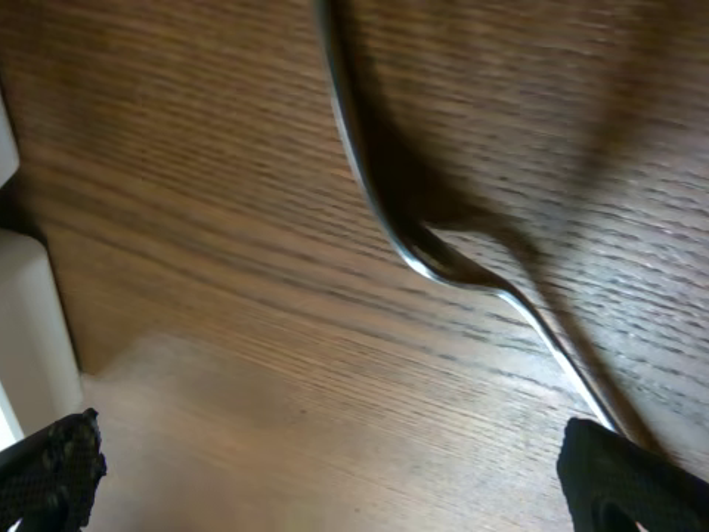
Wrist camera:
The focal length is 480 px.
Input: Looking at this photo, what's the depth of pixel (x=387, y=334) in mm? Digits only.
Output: 135
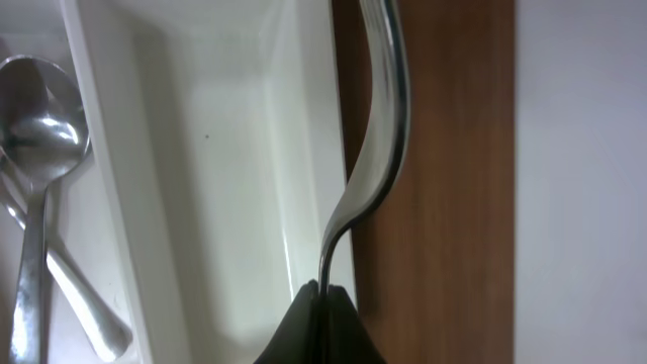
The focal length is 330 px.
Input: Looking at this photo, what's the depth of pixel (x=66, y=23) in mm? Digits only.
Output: 148
